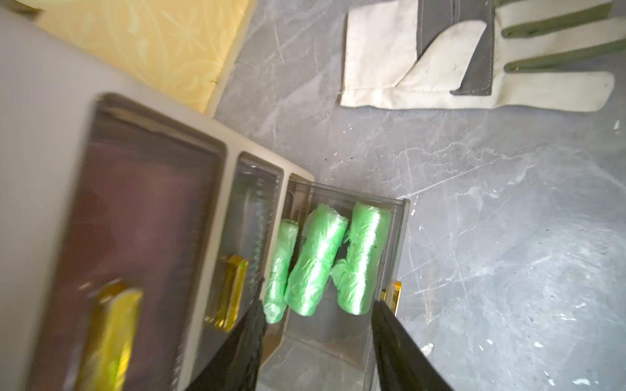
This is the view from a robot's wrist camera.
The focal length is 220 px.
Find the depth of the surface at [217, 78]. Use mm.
378mm
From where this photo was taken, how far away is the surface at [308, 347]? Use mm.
266mm
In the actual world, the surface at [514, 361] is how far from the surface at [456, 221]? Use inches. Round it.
5in
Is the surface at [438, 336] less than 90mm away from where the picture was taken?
nope
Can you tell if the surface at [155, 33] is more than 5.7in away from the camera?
yep
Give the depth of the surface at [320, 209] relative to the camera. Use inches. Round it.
9in
